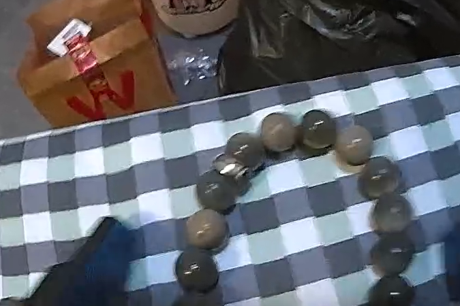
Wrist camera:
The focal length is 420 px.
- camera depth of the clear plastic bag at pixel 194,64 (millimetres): 777
